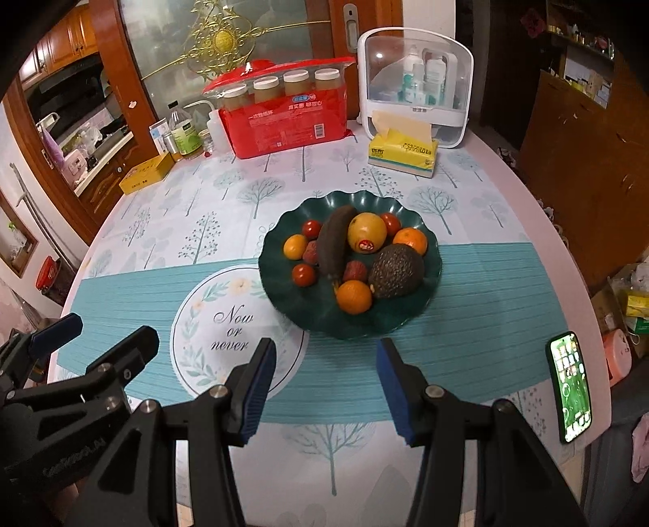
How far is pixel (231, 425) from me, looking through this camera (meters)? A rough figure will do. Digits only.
0.07

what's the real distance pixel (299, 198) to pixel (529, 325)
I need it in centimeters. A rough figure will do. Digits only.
43

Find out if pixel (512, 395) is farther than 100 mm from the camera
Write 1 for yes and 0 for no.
1

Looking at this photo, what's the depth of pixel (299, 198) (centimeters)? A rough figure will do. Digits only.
43

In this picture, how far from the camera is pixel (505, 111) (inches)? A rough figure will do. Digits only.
71

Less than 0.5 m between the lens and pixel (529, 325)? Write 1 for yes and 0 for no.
1

